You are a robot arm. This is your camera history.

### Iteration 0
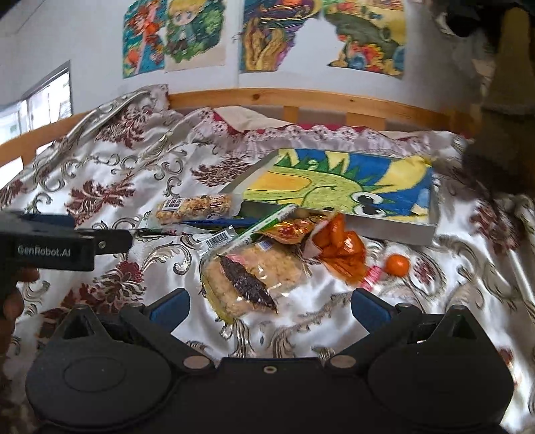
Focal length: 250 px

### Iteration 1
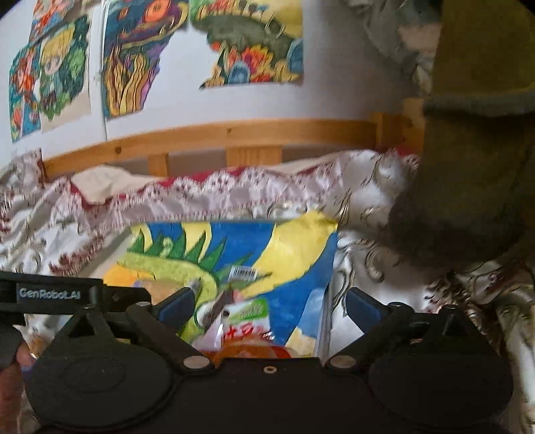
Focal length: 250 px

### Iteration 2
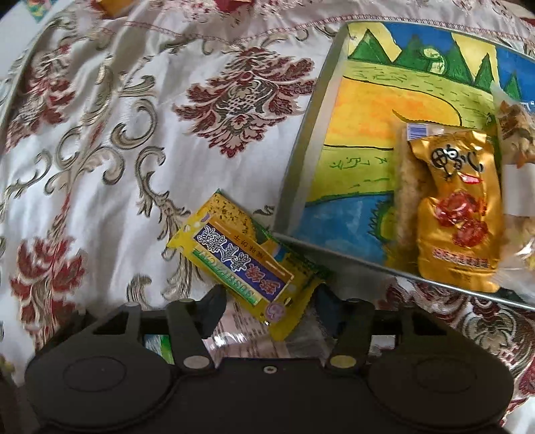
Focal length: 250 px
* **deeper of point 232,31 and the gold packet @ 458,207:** Point 232,31
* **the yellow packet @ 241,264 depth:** 15.8cm
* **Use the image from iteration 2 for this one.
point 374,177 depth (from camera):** 16.6cm
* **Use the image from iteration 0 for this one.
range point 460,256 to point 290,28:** 76.4cm
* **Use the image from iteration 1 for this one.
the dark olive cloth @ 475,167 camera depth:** 11.9cm
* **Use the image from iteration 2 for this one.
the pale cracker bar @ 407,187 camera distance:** 13.7cm
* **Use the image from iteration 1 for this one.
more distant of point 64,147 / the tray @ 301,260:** Point 64,147
